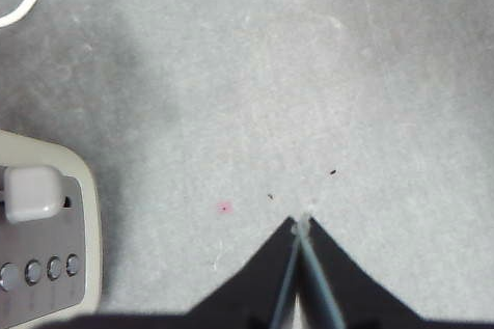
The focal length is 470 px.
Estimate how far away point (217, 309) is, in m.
0.080
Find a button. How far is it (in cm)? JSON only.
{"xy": [33, 191], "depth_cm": 23.7}
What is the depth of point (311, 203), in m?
0.361
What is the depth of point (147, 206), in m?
0.364
